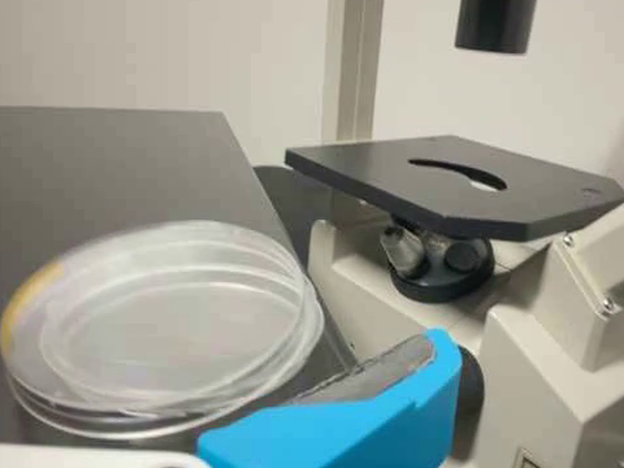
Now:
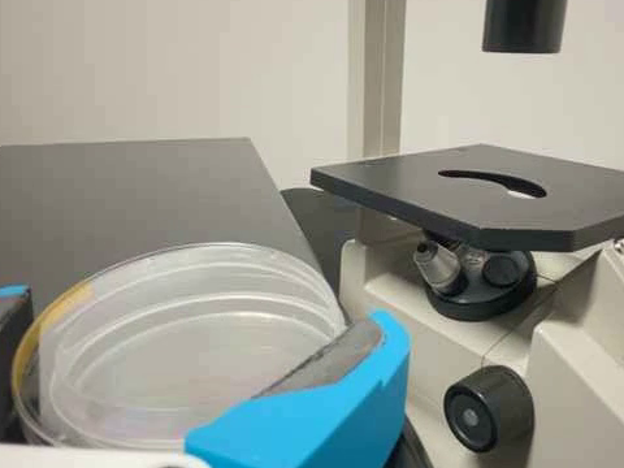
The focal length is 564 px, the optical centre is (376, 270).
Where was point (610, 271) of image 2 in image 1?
[558, 261]
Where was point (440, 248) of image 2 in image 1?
[405, 233]
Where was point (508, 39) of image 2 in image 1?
[479, 39]
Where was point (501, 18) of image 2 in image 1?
[473, 19]
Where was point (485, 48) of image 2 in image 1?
[457, 46]
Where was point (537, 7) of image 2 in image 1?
[507, 10]
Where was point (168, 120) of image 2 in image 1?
[138, 89]
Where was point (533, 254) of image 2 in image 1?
[492, 242]
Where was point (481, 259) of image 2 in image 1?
[444, 245]
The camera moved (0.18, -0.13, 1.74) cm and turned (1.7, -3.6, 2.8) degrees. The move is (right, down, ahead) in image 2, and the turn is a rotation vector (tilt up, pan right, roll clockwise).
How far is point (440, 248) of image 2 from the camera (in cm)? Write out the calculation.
Same point in image 1: (405, 233)
Lens distortion: small
Without the rotation = (405, 233) rotated by (-1.7, 3.6, -2.8) degrees = (439, 247)
Parallax in x = 439 - 440 = -1 px, too small to triangulate
Depth by eye ≈ 33.0 cm
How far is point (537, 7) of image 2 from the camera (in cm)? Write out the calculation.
Same point in image 1: (507, 10)
Lens distortion: small
Without the rotation = (507, 10) rotated by (-1.7, 3.6, -2.8) degrees = (530, 19)
Parallax in y = 19 - 7 = 12 px
Pixels from centre = 19 - 270 = -251 px
Depth = (focal length × move down - pixels from centre × move ahead) / parallax = (564 × (-0.13) - (-251) × 1.74) / 12 = (-73.32 - (-436.74)) / 12 = 363.42 / 12 = 30.3 cm
